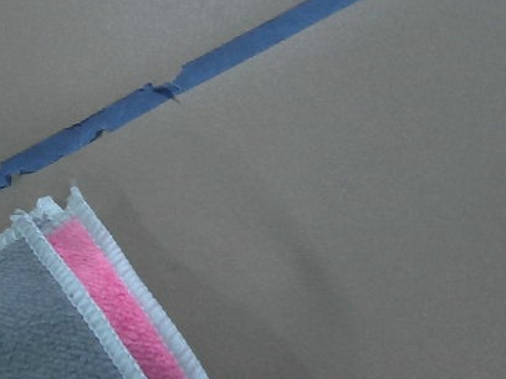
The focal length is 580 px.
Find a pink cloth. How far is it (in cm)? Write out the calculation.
Position in the image: (72, 241)
Opposite edges: (136, 360), (163, 342)
Size in the image = √((163 − 136)² + (360 − 342)²) = 32 px
Physical size ≈ 1.1 cm
Distance = focal length × physical size / size in the image = 580 × 1.1 / 32 = 19.9 cm
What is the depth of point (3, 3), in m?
0.24
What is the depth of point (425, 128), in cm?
20.7
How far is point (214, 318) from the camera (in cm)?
20.1
